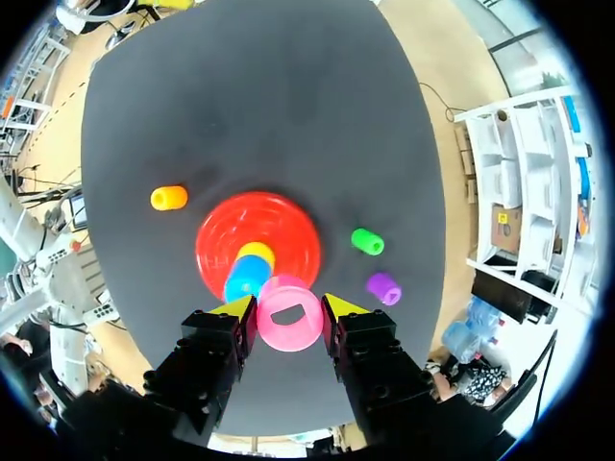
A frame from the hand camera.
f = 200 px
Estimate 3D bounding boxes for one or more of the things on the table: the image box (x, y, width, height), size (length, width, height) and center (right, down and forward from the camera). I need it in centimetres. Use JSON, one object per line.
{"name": "green plastic cup", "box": [351, 228, 33, 27], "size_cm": [2.8, 2.4, 5.2], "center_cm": [8.1, 1.3, 27.4]}
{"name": "purple plastic cup", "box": [366, 273, 36, 33], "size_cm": [3.6, 3.4, 5.3], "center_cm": [11.7, 9.0, 29.3]}

